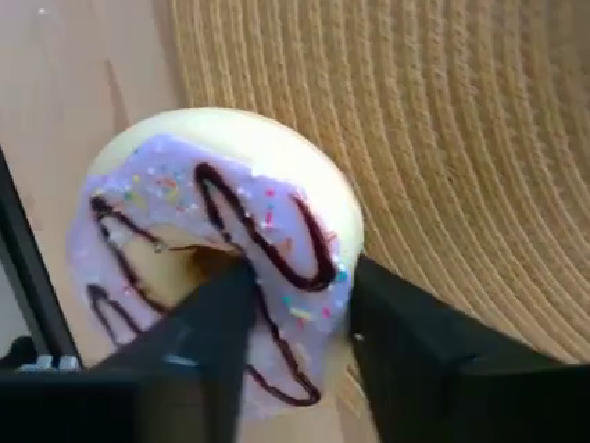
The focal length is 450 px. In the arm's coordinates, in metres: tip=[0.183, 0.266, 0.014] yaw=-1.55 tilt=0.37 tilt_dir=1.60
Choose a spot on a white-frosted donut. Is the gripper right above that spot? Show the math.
White-frosted donut: pixel (217, 231)
Going straight down, the gripper lands at: (306, 281)
Error right in the picture ≈ -0.014 m
Error up in the picture ≈ 0.018 m
Picture right, in the arm's axes = (cos(yaw), sin(yaw)) = (cos(-1.55), sin(-1.55)) = (0.021, -1.000)
Picture up, in the arm's axes = (-sin(yaw), cos(yaw)) = (1.000, 0.021)
Move = error right × picture right + error up × picture up = -0.014 × (0.021, -1.000) + 0.018 × (1.000, 0.021) = (0.018, 0.014) m
Goal = tip + move = (0.183, 0.266) + (0.018, 0.014) = (0.201, 0.280) m
Distance to move = √(0.018² + 0.014²) = 0.023 m
Lined up (within 0.02 m)? 0.023 ≥ 0.02, so no
